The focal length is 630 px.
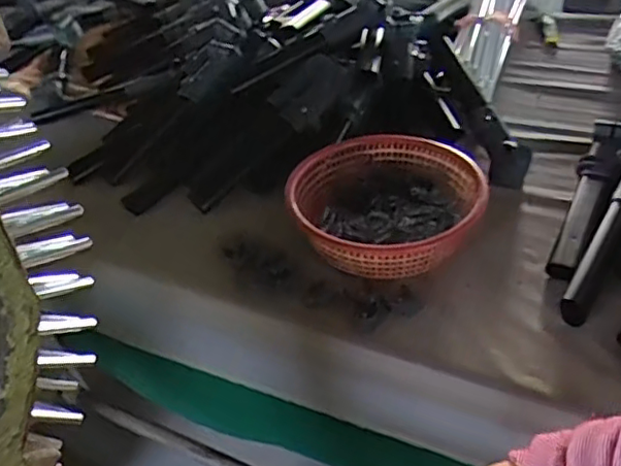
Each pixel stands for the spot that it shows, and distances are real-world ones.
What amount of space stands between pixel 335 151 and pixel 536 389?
51.4 cm

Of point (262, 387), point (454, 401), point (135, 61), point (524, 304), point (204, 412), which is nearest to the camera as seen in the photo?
point (454, 401)

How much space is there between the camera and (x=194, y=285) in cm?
97.3

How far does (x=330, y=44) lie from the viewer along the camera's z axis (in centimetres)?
134.3

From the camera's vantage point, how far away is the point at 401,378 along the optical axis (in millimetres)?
835

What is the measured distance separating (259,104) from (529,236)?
0.536 meters

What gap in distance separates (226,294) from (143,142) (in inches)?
16.73

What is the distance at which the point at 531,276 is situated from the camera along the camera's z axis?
3.097 feet

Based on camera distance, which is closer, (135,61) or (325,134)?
(325,134)

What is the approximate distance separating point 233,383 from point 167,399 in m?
0.198

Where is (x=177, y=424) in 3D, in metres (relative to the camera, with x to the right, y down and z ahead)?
(-0.293, 0.424, 1.395)

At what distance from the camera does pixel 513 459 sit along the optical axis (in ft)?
1.175

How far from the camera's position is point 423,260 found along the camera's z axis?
2.926 ft

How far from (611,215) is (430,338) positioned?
0.346m

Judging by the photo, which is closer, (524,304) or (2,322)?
(2,322)

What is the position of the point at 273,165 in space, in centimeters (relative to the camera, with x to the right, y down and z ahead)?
(-7.1, -13.1, 122.2)

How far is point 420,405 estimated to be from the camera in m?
0.838

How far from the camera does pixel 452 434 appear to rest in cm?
84.8

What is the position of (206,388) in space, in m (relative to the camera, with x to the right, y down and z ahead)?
(-0.182, 0.273, 1.107)

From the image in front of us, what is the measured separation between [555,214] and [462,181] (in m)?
0.170

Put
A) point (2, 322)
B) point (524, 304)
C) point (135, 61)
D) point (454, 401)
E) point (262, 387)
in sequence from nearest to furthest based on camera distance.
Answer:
point (2, 322) → point (454, 401) → point (524, 304) → point (262, 387) → point (135, 61)

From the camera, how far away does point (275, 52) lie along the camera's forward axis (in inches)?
53.40

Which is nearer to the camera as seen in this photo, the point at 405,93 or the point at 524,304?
the point at 524,304
